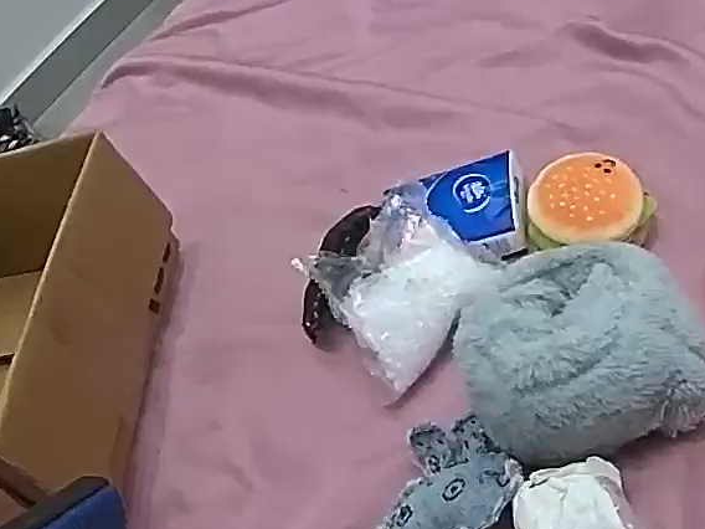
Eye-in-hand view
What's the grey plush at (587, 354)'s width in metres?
Around 0.090 m, I'd say.
